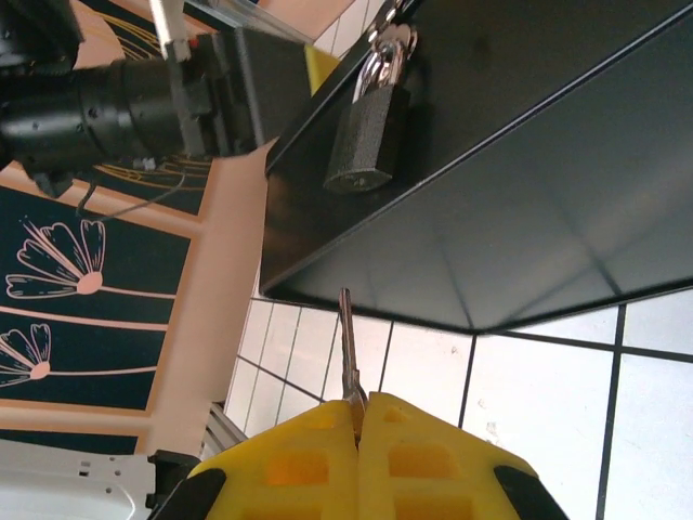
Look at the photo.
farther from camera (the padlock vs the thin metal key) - the padlock
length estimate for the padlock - 6.2 centimeters
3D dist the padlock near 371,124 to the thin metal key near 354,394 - 8.8 centimeters
